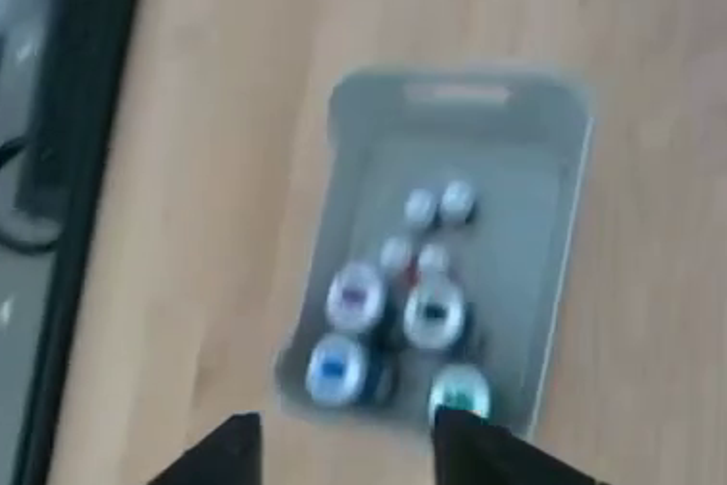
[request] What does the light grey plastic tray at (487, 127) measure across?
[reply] Around 14.8 cm across.
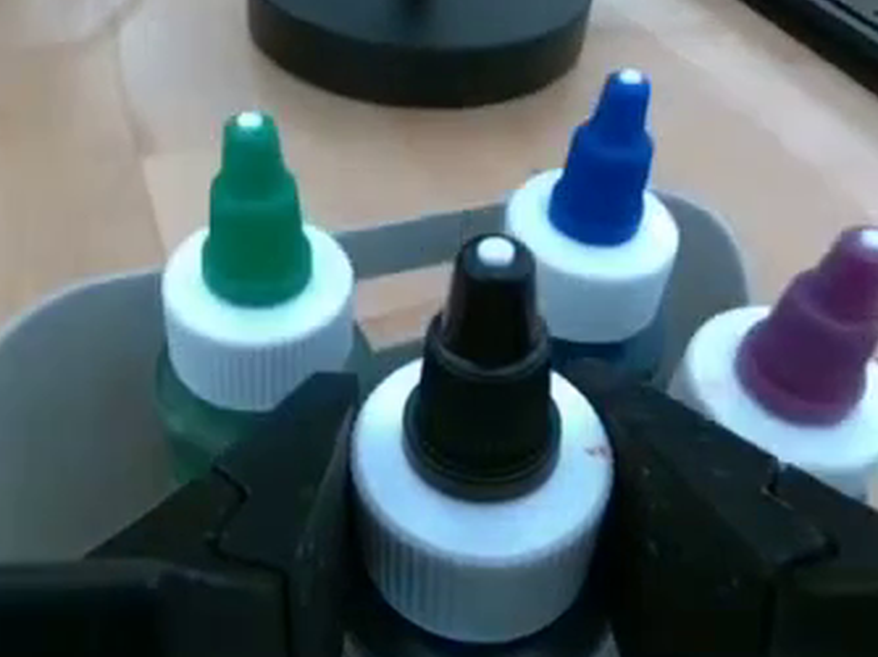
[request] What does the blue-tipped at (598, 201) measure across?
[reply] Around 1.1 cm across.
